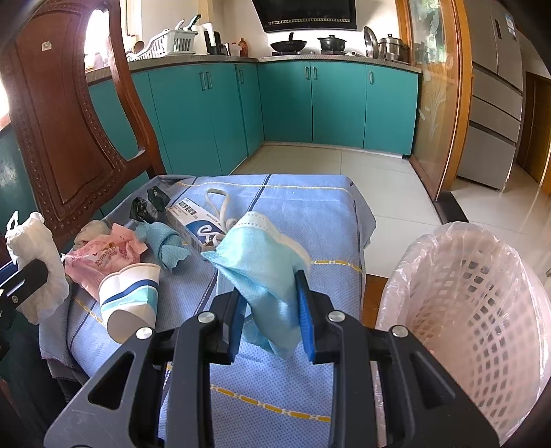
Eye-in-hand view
| the blue cloth located at (310, 214) camera depth (centimeters) | 29.1 |
| the blue face mask located at (265, 265) depth (centimeters) | 10.0 |
| the spot at (307, 242) or the spot at (294, 139) in front | spot at (307, 242) |
| the spot at (253, 339) distance from viewpoint (centimeters) | 11.0 |
| distant one of the spot at (426, 104), the spot at (335, 146) | spot at (335, 146) |
| the spot at (413, 141) distance from viewpoint (centimeters) | 134.3 |
| the spot at (273, 171) camera range (centimeters) | 138.6 |
| distance the blue cloth located at (310, 214) to the blue face mask located at (265, 265) (centimeters) | 20.2 |
